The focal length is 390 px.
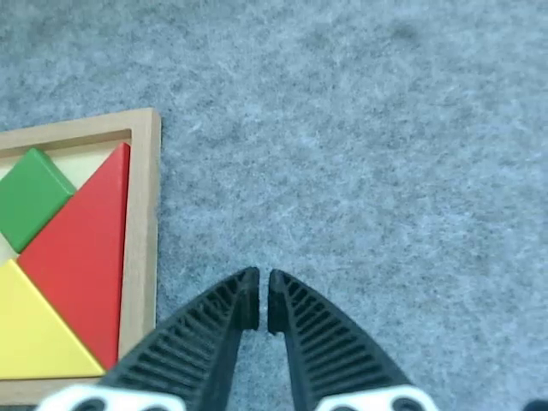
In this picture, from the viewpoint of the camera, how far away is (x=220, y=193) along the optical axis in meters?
0.166

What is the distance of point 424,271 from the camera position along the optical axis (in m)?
0.141

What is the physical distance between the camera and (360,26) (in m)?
0.173

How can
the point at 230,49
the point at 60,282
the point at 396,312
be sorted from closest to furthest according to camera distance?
1. the point at 396,312
2. the point at 60,282
3. the point at 230,49

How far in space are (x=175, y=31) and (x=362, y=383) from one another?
18.2 cm

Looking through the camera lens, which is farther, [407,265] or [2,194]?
[2,194]

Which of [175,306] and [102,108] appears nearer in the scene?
[175,306]

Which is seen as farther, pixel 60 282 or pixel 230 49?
pixel 230 49

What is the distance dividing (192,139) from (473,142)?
118 millimetres

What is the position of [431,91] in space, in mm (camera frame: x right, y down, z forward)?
(61, -47, 158)

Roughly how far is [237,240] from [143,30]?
0.404 feet

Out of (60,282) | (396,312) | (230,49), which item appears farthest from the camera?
(230,49)

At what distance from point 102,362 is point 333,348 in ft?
0.336

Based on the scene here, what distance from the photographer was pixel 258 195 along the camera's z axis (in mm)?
162

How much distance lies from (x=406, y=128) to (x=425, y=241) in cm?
4.6

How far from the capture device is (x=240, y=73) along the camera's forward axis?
0.589ft

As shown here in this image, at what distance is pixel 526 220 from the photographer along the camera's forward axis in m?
0.139

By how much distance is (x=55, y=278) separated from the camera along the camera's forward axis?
0.161m

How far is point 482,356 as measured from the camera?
5.14 inches

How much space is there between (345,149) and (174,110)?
0.083 m

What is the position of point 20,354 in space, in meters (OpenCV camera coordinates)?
(-0.106, 0.060, 0.155)

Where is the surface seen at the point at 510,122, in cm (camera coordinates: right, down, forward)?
(8.7, -3.2, 14.8)

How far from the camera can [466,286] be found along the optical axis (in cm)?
13.7
